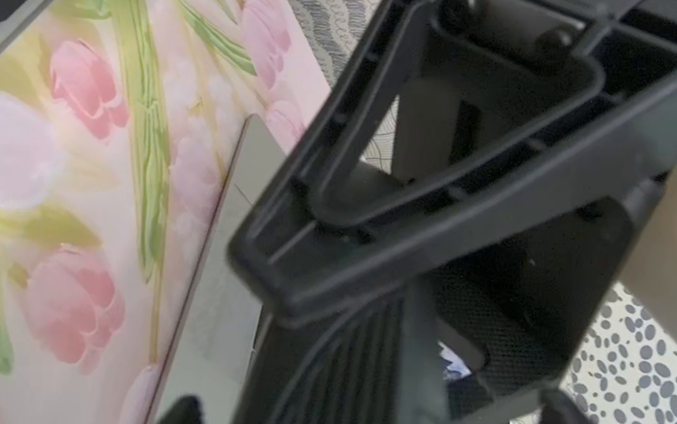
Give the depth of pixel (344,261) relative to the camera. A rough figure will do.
0.07 meters

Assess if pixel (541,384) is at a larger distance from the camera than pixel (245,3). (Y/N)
N

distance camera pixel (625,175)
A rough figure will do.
0.09 meters

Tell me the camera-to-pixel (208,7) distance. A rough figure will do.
0.48 meters

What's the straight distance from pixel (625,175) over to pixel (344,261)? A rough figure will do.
0.05 meters

